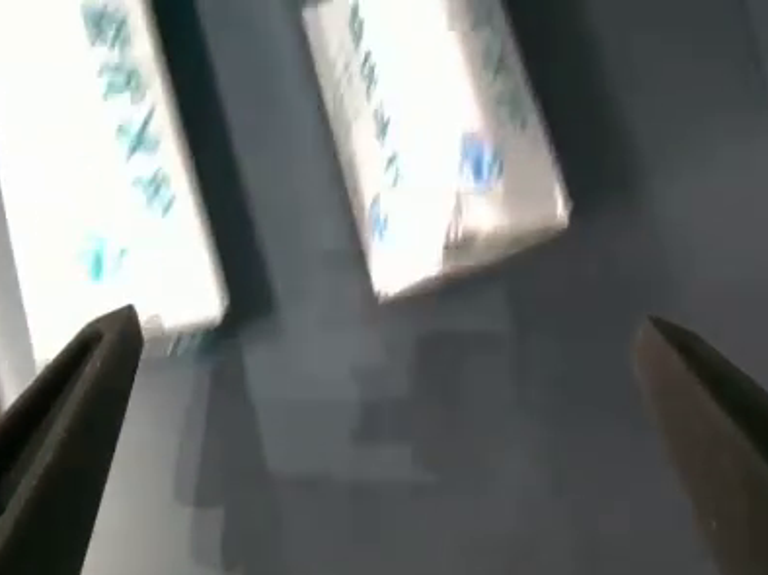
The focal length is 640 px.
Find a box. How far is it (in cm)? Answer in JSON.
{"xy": [459, 197], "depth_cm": 15.9}
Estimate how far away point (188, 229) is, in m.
0.14
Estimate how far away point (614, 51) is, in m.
0.24
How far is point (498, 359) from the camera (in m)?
0.22
